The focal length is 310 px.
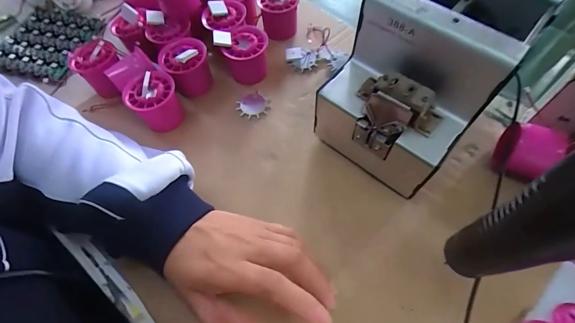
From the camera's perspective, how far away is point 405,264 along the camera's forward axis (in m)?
0.283

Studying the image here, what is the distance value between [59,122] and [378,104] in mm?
304

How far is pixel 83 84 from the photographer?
1.365ft

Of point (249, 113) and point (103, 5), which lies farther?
point (103, 5)

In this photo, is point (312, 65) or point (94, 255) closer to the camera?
point (94, 255)

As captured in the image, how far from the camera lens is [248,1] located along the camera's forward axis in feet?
1.384

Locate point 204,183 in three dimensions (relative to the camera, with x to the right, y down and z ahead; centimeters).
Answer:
(-9.3, 2.5, 34.5)

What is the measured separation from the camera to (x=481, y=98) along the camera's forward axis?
241mm

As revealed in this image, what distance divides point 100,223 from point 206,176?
112 millimetres

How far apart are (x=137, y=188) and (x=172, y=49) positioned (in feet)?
0.667

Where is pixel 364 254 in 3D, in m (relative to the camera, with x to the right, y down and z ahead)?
(0.073, 0.088, 0.290)

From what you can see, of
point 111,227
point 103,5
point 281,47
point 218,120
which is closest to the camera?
point 111,227

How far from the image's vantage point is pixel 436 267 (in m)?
0.278

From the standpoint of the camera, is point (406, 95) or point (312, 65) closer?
point (406, 95)

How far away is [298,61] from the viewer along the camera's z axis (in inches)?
16.04

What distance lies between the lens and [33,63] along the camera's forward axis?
0.438 metres

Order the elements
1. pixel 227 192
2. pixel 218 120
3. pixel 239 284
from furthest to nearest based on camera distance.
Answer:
pixel 218 120 > pixel 227 192 > pixel 239 284

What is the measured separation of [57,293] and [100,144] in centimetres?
13.8

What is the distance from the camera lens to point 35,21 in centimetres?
48.8

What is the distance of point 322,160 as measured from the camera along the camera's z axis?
0.344 meters

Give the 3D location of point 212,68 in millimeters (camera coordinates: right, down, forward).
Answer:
(-102, -127, 418)

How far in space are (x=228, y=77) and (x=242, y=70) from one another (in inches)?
1.30

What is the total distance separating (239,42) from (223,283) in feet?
0.926
